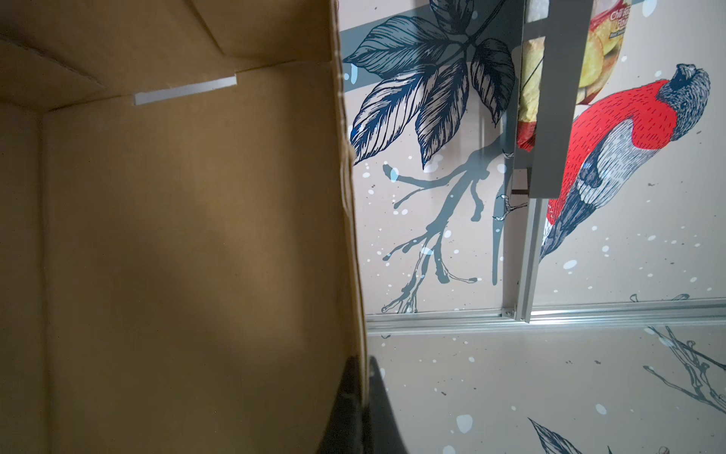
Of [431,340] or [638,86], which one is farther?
[431,340]

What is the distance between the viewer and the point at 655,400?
47.4 centimetres

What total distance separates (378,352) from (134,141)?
69.1 cm

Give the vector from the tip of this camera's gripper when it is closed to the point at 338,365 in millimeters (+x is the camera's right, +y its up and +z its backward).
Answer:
(-8, -2, -7)

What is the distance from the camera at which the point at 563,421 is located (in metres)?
0.48

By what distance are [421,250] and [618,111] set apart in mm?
423

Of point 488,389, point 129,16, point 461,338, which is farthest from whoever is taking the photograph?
point 461,338

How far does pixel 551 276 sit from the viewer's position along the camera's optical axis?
605 millimetres

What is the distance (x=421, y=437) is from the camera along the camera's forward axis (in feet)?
1.68

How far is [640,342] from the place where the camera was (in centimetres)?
55.9

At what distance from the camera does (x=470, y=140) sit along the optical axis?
48.8 cm

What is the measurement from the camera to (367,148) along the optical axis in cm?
52.0

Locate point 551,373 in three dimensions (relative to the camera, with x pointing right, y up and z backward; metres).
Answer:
(0.409, -0.303, -0.550)

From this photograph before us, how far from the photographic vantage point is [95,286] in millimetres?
107

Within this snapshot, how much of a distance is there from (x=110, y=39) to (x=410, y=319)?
738mm

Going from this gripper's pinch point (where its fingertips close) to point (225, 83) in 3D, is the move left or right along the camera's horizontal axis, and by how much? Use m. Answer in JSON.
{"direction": "left", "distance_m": 0.062}

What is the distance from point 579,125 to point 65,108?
62.5 cm

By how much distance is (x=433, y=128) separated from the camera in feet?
1.60

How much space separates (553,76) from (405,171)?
286mm

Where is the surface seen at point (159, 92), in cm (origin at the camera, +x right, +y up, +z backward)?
(-9.5, 5.7, -11.9)

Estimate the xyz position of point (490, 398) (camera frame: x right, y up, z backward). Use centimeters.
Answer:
(27.2, -34.5, -53.7)

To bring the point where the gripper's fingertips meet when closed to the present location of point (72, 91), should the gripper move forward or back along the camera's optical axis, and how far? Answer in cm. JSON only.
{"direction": "forward", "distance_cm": 1.9}

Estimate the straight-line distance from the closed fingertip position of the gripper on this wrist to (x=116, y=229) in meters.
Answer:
0.12

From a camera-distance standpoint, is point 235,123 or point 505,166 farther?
point 505,166

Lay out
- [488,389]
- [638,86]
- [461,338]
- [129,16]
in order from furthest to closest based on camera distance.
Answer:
[461,338] > [488,389] > [638,86] > [129,16]

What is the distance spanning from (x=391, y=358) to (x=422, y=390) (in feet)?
0.35

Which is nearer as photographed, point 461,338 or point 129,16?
point 129,16
